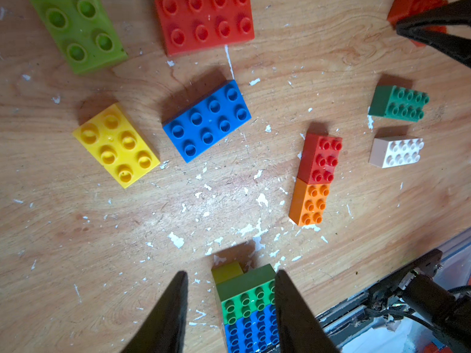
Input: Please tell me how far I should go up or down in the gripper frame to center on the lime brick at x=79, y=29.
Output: The gripper's vertical error to the lime brick at x=79, y=29, expressed in its own frame, is 4.0 inches up.
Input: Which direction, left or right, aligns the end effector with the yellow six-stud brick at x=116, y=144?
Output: Left for the yellow six-stud brick at x=116, y=144.
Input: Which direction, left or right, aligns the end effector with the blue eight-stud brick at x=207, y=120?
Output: Left for the blue eight-stud brick at x=207, y=120.
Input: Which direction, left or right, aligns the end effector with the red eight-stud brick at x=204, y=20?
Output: Left for the red eight-stud brick at x=204, y=20.
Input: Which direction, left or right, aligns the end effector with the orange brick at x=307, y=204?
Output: Right for the orange brick at x=307, y=204.
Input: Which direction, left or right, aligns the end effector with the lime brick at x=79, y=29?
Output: Left for the lime brick at x=79, y=29.
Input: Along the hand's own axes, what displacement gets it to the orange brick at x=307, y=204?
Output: The gripper should go 3.3 inches right, 1.8 inches down and 4.6 inches forward.
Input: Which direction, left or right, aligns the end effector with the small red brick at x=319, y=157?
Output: Right for the small red brick at x=319, y=157.
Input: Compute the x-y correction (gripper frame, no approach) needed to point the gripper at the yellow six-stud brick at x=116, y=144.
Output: You'd move 3.1 inches left and 1.5 inches up.
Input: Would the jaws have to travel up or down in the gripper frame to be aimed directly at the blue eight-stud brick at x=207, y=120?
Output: The gripper should go up.
